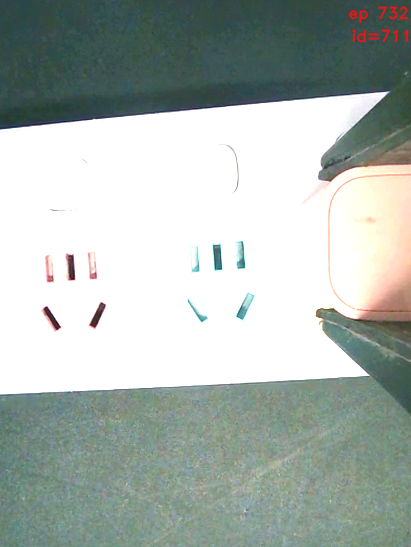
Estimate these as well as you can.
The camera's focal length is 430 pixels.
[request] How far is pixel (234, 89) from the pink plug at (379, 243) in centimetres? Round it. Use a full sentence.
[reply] The vector from pixel (234, 89) to the pink plug at (379, 243) has a length of 9 centimeters.
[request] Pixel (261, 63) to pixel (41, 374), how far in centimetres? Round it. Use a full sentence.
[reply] Taking depth into account, pixel (261, 63) and pixel (41, 374) are 12 centimeters apart.
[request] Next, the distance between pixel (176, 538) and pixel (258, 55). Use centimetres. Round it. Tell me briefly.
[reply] Pixel (176, 538) and pixel (258, 55) sit about 17 centimeters from each other.
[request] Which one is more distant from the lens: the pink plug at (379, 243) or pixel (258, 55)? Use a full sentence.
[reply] Ranking the pink plug at (379, 243) and pixel (258, 55) by depth, the farther comes out as pixel (258, 55).
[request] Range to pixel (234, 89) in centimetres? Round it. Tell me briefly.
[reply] Looking through the camera, pixel (234, 89) is about 14 centimeters away.
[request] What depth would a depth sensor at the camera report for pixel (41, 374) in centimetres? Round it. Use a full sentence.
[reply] From the viewpoint of this photo, pixel (41, 374) is 12 centimeters away.
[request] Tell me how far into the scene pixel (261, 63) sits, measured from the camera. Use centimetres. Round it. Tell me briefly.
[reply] The range from the camera to pixel (261, 63) is 14 centimeters.
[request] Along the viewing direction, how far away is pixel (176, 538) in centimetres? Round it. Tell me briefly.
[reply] The depth of pixel (176, 538) is 15 centimeters.
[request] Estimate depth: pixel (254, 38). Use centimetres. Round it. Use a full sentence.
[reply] Seen from the camera, pixel (254, 38) lies at a depth of 14 centimeters.
